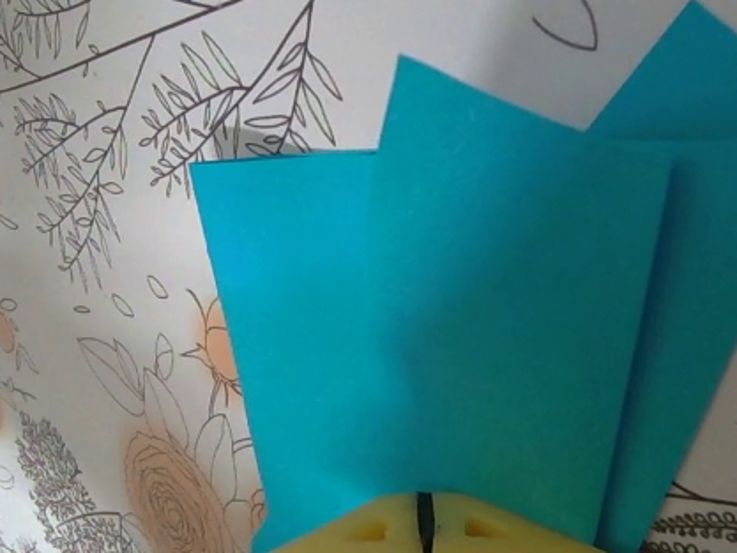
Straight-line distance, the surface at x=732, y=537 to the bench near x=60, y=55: 13 cm.
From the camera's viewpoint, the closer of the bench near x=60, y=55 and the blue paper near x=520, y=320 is the blue paper.
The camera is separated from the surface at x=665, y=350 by 6 cm.
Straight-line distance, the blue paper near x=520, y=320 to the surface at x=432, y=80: 3 cm.
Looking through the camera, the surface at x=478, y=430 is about 8 cm away.
